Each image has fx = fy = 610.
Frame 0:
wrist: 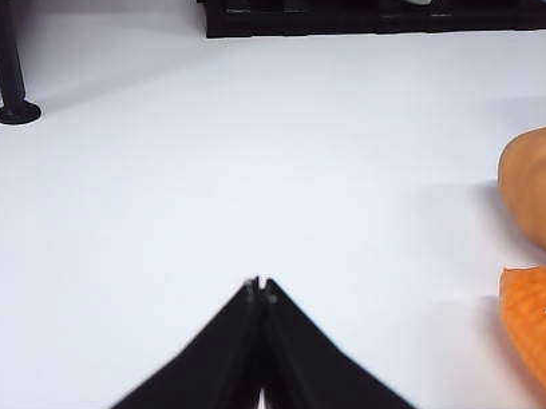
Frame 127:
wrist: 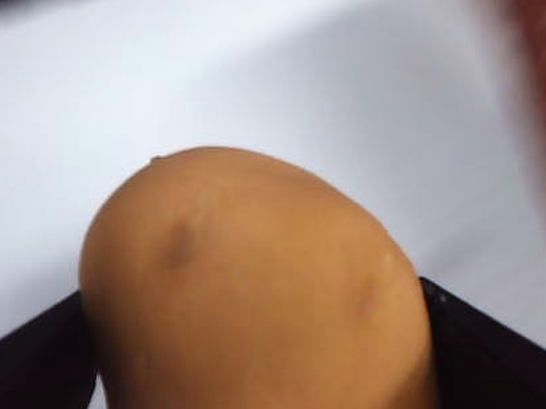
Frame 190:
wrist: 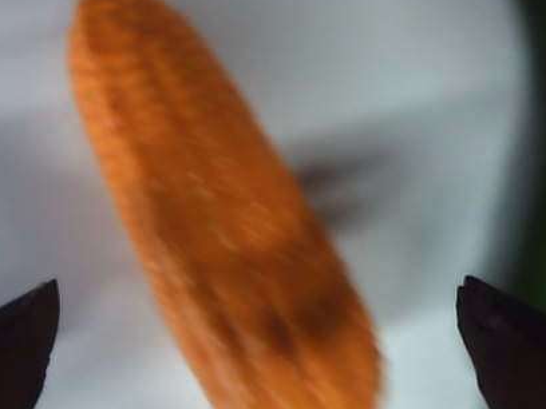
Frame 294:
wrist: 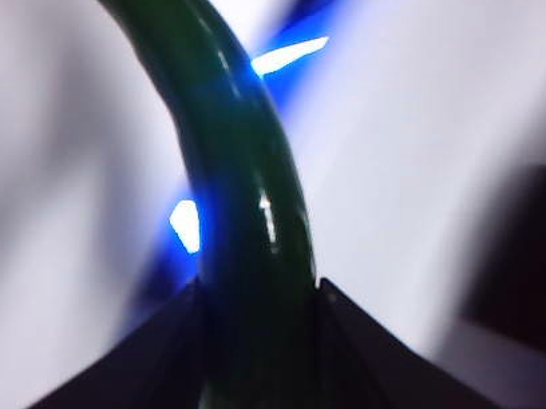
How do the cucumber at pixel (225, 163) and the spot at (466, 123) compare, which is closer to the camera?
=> the cucumber at pixel (225, 163)
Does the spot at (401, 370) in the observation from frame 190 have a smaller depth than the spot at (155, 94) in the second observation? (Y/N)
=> Y
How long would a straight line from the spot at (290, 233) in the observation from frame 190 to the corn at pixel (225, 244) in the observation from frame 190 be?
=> 0.015 m
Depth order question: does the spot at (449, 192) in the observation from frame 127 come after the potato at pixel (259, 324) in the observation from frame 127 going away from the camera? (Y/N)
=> Y
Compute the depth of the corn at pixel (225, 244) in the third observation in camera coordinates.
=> 0.131 m
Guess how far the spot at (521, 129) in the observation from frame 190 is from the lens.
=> 0.205 m
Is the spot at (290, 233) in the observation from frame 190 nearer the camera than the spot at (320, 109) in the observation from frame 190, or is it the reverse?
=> the spot at (290, 233) in the observation from frame 190
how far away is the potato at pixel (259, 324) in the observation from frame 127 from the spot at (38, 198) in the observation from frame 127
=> 0.303 m
